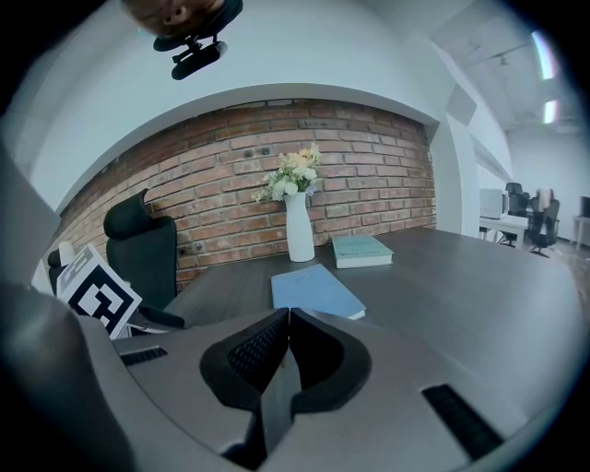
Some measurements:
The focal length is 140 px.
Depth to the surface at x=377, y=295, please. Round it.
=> 25 cm.
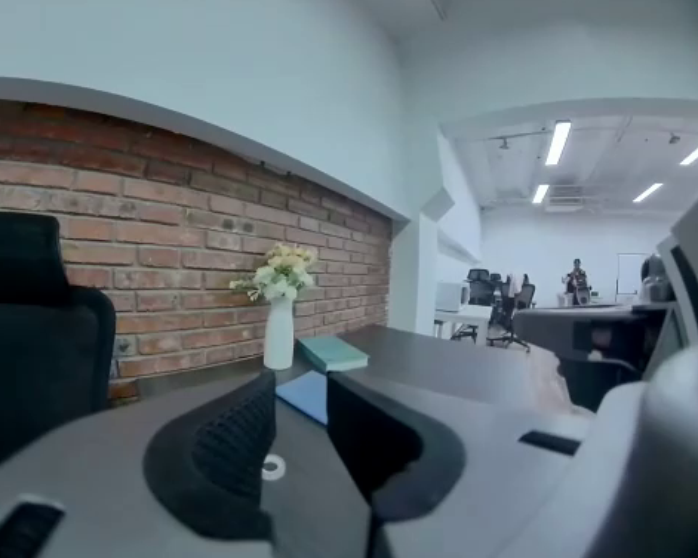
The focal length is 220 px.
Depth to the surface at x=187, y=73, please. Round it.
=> 32 cm.
